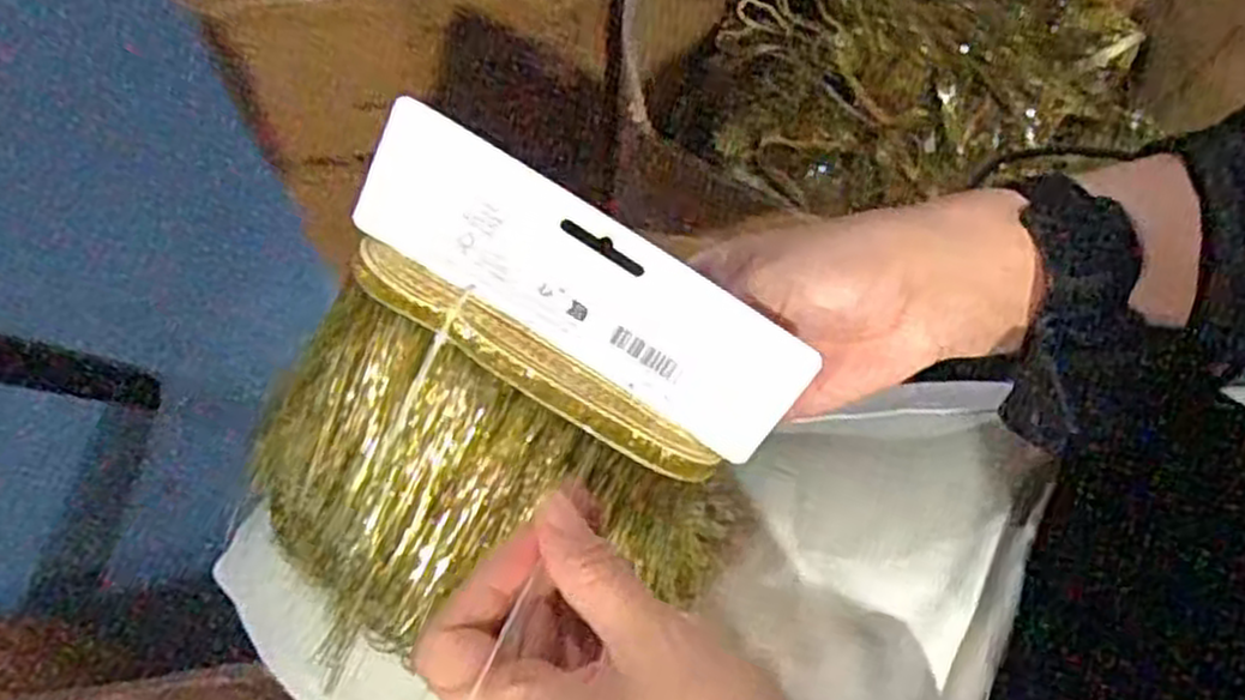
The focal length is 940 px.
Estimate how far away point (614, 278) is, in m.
0.320
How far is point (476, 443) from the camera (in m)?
0.354
